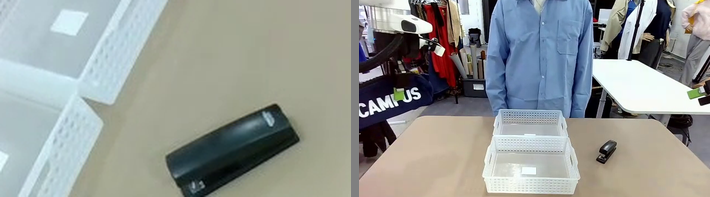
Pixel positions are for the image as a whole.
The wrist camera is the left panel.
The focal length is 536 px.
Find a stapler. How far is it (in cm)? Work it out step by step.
Pixel: (232, 155)
Edge pixels: (176, 181), (287, 117)
Span in pixels = sqrt((287 - 176)^2 + (181 - 117)^2) = 128 px
Actual span: about 11.2 cm
Distance from the camera = focal length * actual span / span in pixels = 536 * 11.2 / 128 = 46.9 cm
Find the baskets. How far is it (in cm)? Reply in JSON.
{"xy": [46, 187], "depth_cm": 53.1}
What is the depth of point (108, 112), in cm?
59.0
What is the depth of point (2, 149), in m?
0.65
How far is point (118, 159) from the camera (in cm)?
56.0
